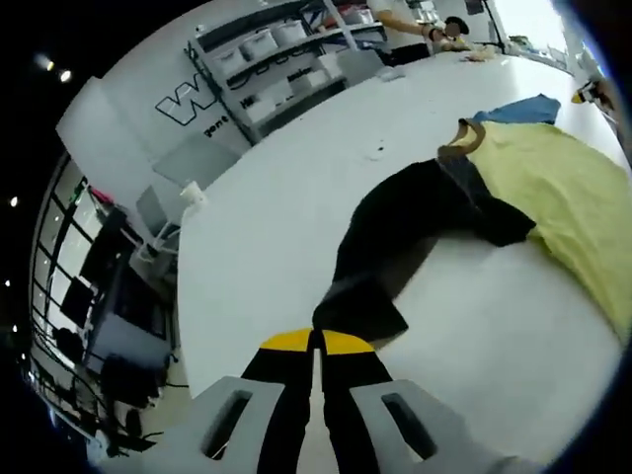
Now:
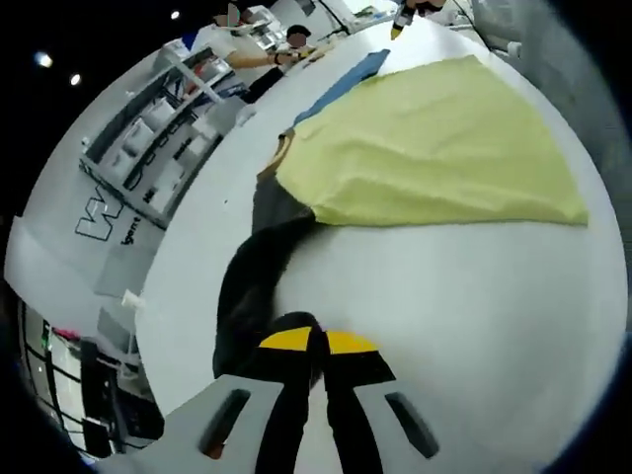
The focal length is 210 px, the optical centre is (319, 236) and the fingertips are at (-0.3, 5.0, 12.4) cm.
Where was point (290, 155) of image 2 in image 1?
[484, 151]
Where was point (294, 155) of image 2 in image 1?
[489, 154]
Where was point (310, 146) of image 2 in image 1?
[504, 155]
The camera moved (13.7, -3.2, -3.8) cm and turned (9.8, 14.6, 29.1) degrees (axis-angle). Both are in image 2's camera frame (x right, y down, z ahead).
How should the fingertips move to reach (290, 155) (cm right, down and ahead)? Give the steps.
In image 1: (484, 151)
Lens distortion: too large to triangulate
Estimated depth ~ 31.2 cm
Right of the camera ~ -4.6 cm
Down from the camera ~ -12.8 cm
From the fingertips = (right, down, depth) - fingertips = (-4.6, -12.8, 31.2) - (-0.3, 5.0, 12.4) = (-4.3, -17.8, 18.8) cm
Between the fingers? no
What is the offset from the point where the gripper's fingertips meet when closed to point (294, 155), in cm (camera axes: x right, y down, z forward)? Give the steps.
In image 1: (489, 154)
Lens distortion: too large to triangulate
Estimated depth ~ 30.5 cm
Right of the camera ~ -3.9 cm
Down from the camera ~ -12.5 cm
From the fingertips = (right, down, depth) - fingertips = (-3.9, -12.5, 30.5) - (-0.3, 5.0, 12.4) = (-3.6, -17.5, 18.1) cm
Between the fingers? no
